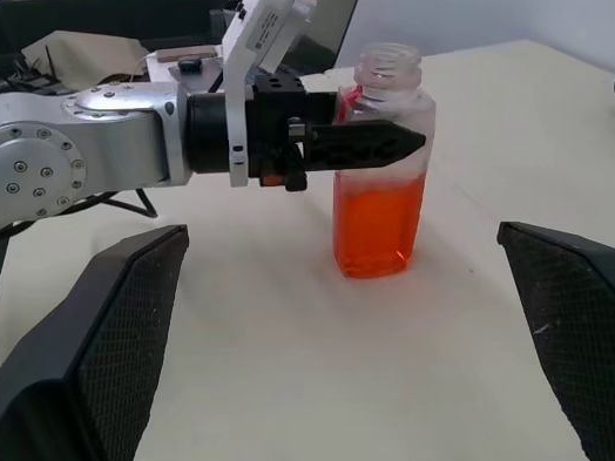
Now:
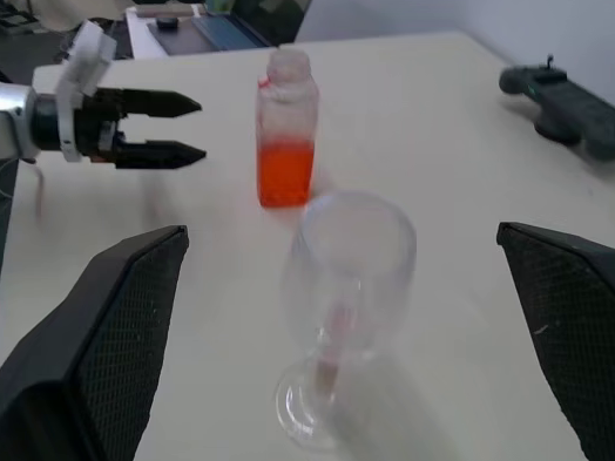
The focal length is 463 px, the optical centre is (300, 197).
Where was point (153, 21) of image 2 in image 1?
[175, 65]
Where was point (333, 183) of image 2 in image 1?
[443, 240]
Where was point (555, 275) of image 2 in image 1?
on the gripper
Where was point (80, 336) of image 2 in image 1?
on the gripper
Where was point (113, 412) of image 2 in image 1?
on the gripper
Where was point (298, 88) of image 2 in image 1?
[406, 98]
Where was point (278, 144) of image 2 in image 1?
[373, 187]
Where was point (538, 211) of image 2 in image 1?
out of view
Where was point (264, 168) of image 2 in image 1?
[350, 223]
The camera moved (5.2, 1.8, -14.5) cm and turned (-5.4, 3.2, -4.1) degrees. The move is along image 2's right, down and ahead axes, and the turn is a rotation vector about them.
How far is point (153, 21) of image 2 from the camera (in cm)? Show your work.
Match in image 1: (175, 65)
Lens distortion: small
Corrected for the turn = (175, 65) rotated by (5.4, -3.2, 4.1) degrees = (154, 4)
Disparity in y = 4 - 21 = -17 px
Pixels from centre = 4 - 197 = -193 px
Depth = (focal length * move down - pixels from centre * move ahead) / disparity = (463 * 1.8 - (-193) * (-14.5)) / (-17) = (833.4 - 2798.5) / (-17) = -1965.1 / (-17) = 115.6 cm
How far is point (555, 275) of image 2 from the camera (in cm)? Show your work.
Match in image 1: it moves with the camera, so can't triangulate
Depth: about 8.3 cm
